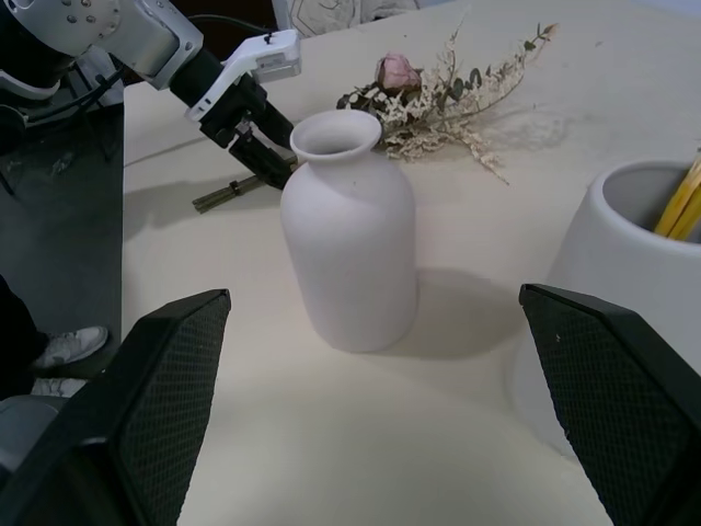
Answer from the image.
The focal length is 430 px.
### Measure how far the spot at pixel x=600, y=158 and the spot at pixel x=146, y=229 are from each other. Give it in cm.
I get 42.3 cm.

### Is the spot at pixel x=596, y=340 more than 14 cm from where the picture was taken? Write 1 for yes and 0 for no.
0

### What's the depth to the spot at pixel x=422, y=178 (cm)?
Its depth is about 40.7 cm.

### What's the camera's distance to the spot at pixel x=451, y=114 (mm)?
Somewhere near 412 mm.

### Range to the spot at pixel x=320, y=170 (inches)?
Roughly 8.3 in from the viewpoint.

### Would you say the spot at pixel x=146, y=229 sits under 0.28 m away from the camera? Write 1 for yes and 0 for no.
0

